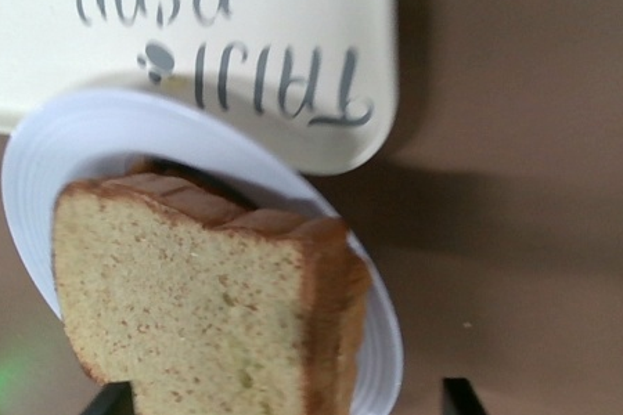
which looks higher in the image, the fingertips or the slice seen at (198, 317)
the slice seen at (198, 317)

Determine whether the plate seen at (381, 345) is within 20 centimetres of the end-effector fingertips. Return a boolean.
true

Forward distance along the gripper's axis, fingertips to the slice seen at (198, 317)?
around 3.6 centimetres

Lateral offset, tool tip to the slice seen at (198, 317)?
left by 3.6 centimetres

